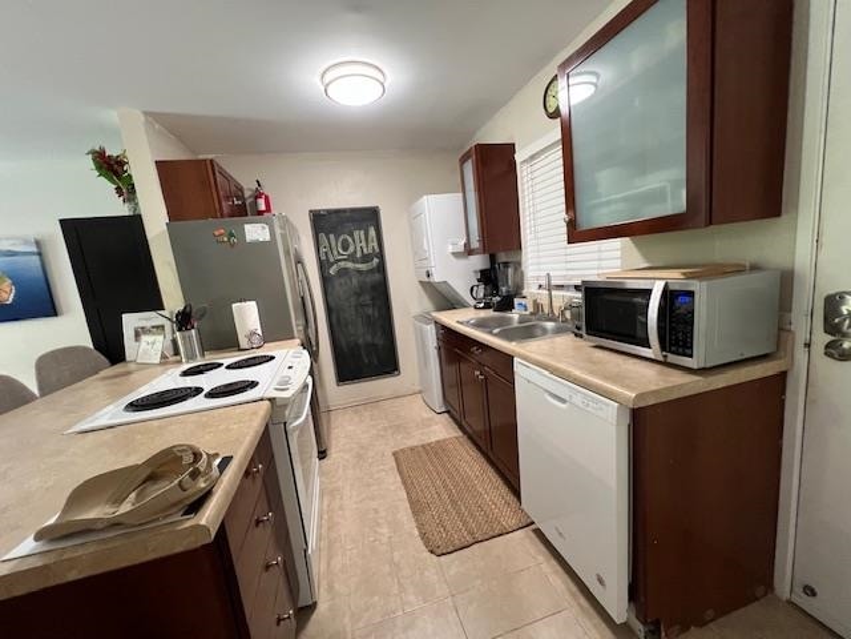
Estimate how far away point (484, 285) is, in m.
2.97
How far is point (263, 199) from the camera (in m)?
2.72
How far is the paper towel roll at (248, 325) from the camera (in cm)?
208.7
